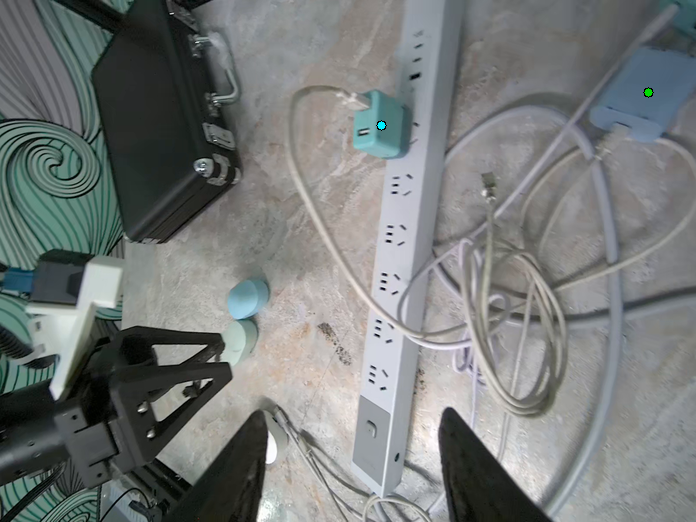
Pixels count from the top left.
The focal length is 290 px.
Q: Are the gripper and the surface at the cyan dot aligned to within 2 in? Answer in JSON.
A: {"value": false}
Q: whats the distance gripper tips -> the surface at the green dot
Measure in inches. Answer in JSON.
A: {"value_in": 10.8}
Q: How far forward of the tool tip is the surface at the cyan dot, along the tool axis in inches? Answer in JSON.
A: {"value_in": 7.4}
